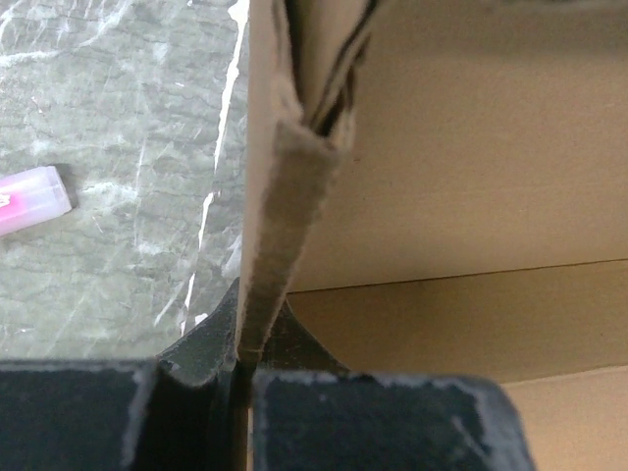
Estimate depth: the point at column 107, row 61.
20.0 centimetres
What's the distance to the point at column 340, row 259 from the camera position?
19.3 centimetres
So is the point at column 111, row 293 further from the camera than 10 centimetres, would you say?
yes
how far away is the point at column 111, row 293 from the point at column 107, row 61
11.4 centimetres
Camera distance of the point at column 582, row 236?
21.8 centimetres
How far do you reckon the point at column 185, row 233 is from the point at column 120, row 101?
7.2 centimetres
